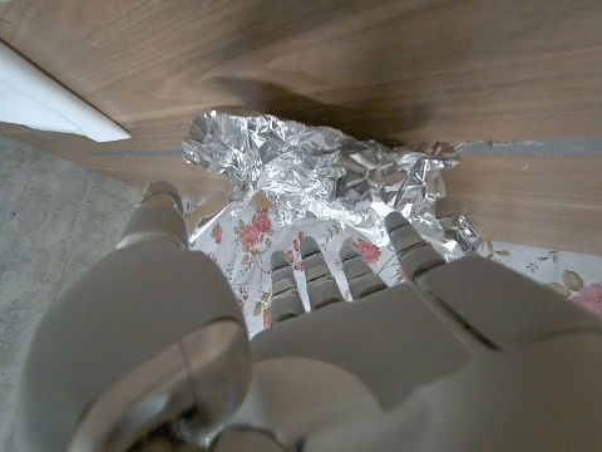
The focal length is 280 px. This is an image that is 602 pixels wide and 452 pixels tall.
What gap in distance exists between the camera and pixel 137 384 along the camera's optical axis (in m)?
0.040

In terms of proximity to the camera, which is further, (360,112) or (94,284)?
(360,112)

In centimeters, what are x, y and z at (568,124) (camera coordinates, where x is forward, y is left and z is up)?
(15.8, -14.3, 5.0)

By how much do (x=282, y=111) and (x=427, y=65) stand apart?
0.105 meters

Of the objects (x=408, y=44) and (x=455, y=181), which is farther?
(x=455, y=181)

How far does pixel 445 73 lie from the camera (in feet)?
0.472

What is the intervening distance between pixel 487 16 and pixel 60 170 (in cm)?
91.0

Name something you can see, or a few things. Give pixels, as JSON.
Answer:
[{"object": "foil", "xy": [317, 176]}]

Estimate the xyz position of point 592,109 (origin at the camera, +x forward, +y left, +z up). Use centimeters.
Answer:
(14.6, -14.2, 5.2)

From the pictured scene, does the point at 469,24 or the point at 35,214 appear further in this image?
the point at 35,214

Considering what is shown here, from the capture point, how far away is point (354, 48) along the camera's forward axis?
0.465 ft

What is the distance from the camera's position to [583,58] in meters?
0.121

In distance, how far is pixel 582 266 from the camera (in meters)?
0.361

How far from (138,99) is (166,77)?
7.2 cm

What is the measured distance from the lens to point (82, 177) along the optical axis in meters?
0.736

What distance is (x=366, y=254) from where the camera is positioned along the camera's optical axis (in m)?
0.501

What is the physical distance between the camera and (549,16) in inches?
4.28

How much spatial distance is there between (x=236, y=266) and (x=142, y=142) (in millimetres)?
349
